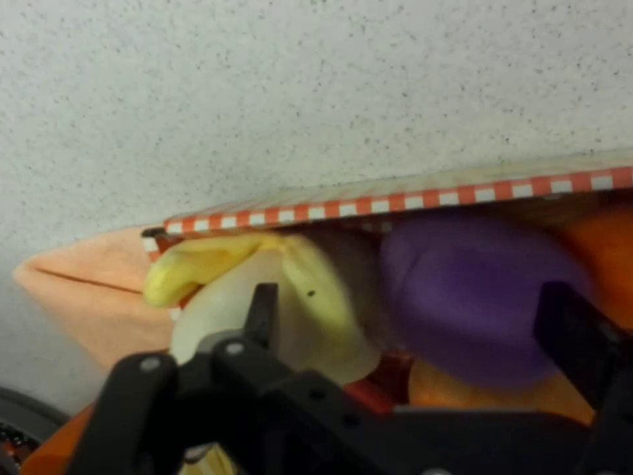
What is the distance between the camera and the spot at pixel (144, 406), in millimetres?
95 millimetres
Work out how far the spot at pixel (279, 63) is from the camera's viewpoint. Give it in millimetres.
238 millimetres
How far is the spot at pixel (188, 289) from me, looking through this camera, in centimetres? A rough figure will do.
19 centimetres
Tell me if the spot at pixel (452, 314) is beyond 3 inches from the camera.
yes
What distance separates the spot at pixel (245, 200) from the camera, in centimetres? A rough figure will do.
26 centimetres
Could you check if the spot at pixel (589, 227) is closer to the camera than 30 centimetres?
yes
